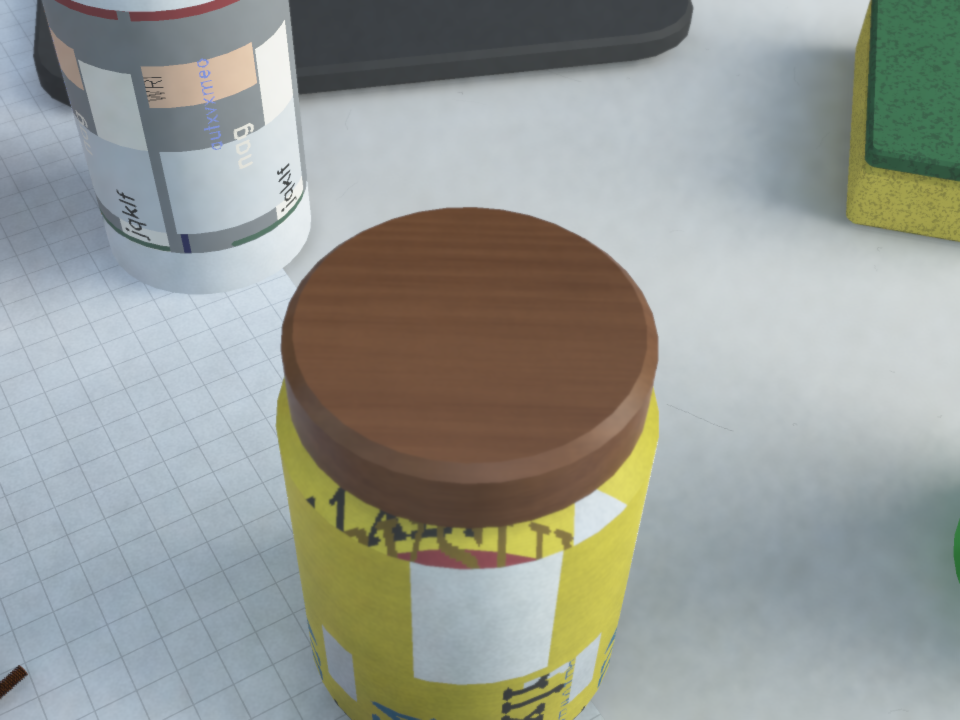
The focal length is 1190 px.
the jar at <466, 463> vs point <146, 26>, which is further away
Answer in a sentence.
=> Between the jar at <466, 463> and point <146, 26>, the one lying at greater depth is point <146, 26>.
What's the z-distance of point <391, 126> from the camera, in meters? Answer in a sentence.
=> The camera depth at point <391, 126> is 0.375 meters.
Given point <259, 97> and point <396, 84>, return the one farther from the camera. Answer in a sentence.
=> Depth comparison of point <259, 97> and point <396, 84>: the farther is point <396, 84>.
how far the jar at <466, 463> from point <731, 328>
Give it in meters. Answer in a sentence.
=> The distance from the jar at <466, 463> to point <731, 328> is 0.170 meters.
what is distance of point <731, 328> to the camera
Give it in meters. Answer in a sentence.
=> In this image, the depth of point <731, 328> is roughly 0.318 meters.
Order point <308, 419> and point <312, 639> by distance to the camera: which is closest? Answer in a sentence.
=> From the camera's viewpoint, the closer of point <308, 419> and point <312, 639> is point <308, 419>.
